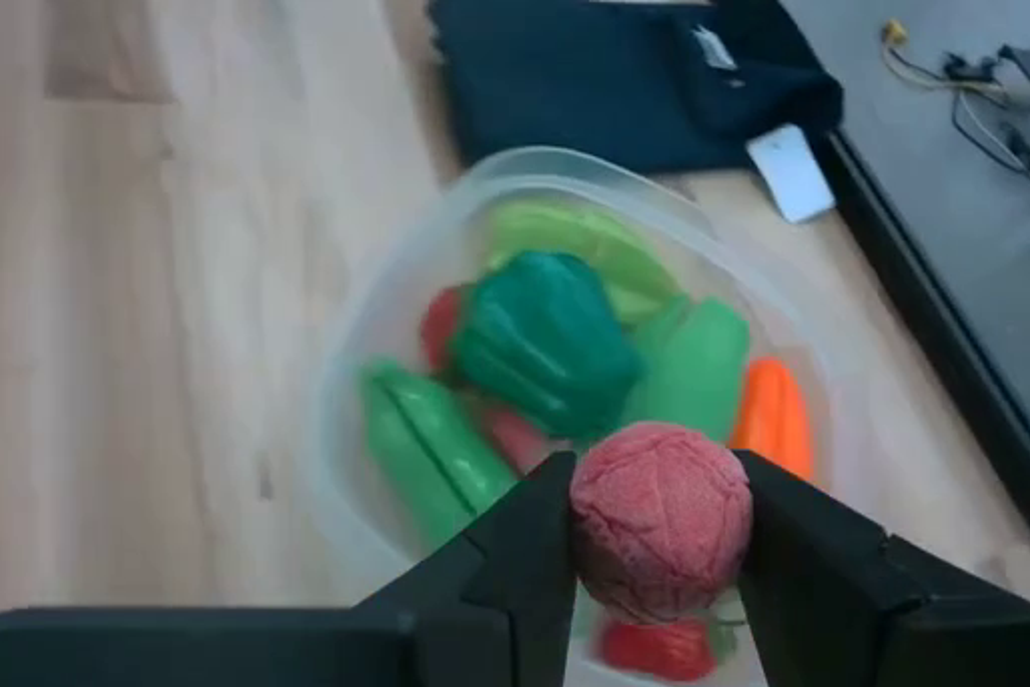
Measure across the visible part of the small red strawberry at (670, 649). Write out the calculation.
Actual size ~ 3.0 cm
Edges: (602, 649), (710, 649)
Apparent size = 710 - 602 = 108 px
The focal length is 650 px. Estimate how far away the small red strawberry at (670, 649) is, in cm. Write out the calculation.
Distance from the camera = focal length * actual size / apparent size = 650 * 3.0 / 108 = 18.1 cm
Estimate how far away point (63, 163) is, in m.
0.220
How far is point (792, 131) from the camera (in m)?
0.356
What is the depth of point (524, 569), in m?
0.066
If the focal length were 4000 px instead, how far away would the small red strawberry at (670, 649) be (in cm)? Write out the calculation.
Distance from the camera = focal length * actual size / apparent size = 4000 * 3.0 / 108 = 111.1 cm
